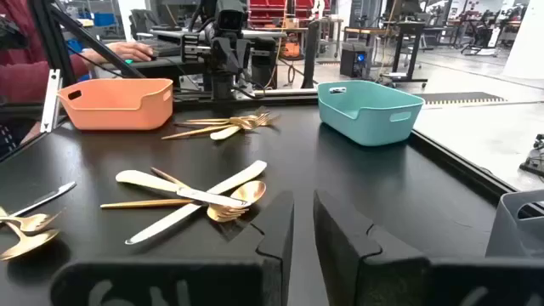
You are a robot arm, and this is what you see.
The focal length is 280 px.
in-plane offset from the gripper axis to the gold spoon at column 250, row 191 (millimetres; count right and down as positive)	[-44, 110]
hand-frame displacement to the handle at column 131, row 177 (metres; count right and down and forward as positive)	[-0.214, 0.109, 0.252]
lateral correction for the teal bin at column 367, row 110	right
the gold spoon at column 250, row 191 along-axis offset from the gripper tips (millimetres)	214
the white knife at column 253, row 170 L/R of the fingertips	left
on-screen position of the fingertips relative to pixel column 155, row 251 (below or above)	above
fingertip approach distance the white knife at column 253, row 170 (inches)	11.3
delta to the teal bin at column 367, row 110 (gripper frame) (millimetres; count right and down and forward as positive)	[145, 39, 376]
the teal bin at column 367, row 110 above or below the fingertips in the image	above
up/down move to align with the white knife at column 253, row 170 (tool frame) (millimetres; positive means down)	113
